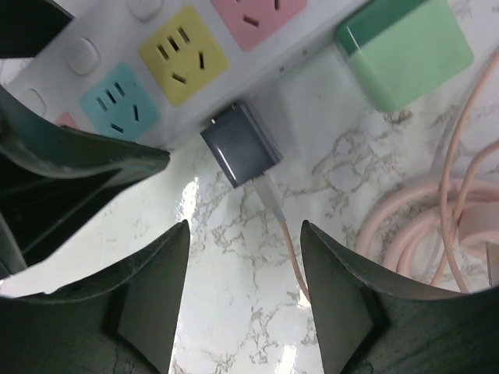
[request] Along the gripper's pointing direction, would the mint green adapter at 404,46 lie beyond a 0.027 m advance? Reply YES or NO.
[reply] YES.
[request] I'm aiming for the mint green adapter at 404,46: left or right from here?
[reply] Right.
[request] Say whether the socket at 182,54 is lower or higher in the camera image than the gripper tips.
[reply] Higher.
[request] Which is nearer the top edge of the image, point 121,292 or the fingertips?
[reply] The fingertips.
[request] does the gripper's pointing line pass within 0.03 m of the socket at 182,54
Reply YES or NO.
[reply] NO.
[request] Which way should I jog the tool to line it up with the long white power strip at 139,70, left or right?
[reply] Left.
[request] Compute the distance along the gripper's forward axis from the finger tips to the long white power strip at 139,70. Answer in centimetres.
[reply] ~5.8 cm.
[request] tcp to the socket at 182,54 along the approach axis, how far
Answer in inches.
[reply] ~2.3 in.
